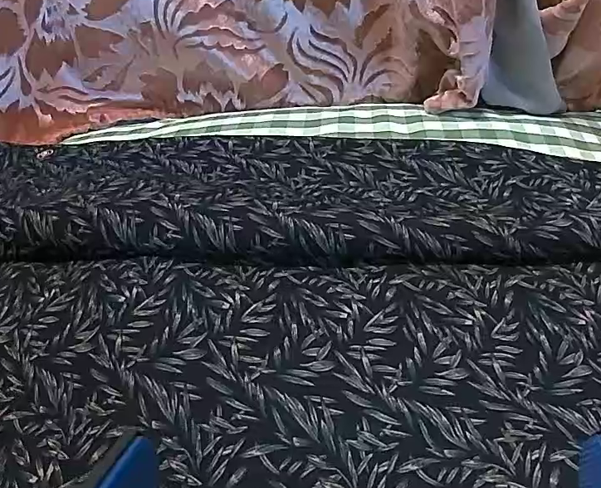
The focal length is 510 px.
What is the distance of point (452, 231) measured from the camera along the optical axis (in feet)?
0.837

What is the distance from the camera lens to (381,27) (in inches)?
16.84

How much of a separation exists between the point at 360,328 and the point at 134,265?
0.135 m

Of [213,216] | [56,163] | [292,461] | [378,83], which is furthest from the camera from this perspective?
[378,83]

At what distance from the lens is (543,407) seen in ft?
0.608

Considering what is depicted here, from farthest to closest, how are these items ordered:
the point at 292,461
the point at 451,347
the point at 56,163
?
the point at 56,163 > the point at 451,347 > the point at 292,461

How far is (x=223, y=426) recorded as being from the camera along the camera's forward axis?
0.636 feet

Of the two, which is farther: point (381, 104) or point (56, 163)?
point (381, 104)

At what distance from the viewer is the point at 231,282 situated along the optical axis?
10.36 inches

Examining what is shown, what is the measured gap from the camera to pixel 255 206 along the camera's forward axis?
0.920 feet

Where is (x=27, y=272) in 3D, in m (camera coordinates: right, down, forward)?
(-0.174, 0.014, 0.290)

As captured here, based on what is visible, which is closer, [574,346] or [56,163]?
[574,346]

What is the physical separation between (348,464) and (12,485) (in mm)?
141

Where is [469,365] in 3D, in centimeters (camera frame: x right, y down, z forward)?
(7.3, 5.3, 20.9)

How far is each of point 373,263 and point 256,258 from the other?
2.42 inches

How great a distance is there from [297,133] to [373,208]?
16.2 centimetres

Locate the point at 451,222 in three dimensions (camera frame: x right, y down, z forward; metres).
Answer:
(0.079, -0.012, 0.259)

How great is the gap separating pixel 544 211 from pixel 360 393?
0.159m

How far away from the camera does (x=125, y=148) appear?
1.331 ft

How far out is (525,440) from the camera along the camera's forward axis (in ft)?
0.570

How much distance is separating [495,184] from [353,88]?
0.221 m

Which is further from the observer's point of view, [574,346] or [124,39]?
[124,39]

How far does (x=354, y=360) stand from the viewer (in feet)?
0.711
